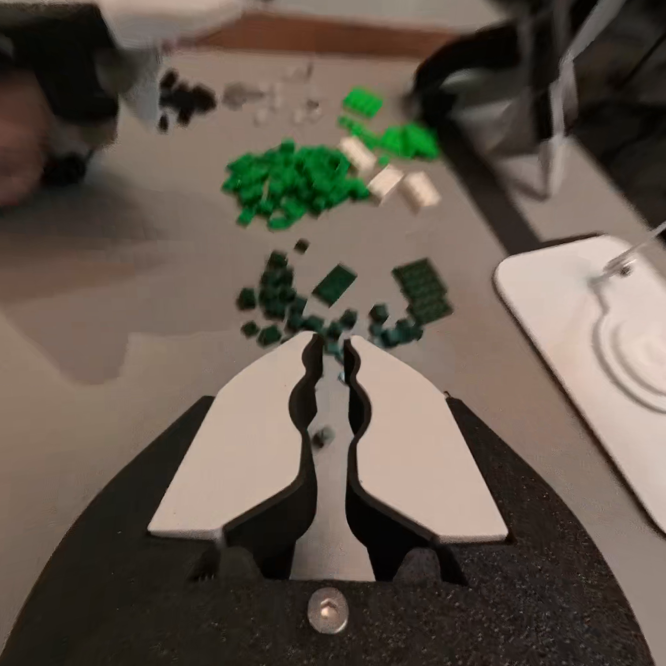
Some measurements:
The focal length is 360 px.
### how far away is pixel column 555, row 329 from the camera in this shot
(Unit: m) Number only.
0.267

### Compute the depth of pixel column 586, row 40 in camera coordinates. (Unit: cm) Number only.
186.2

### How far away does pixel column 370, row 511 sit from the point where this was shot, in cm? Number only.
6.6

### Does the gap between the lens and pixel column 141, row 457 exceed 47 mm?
yes

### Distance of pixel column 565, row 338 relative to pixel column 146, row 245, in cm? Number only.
29.9

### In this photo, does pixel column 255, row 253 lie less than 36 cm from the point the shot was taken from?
yes

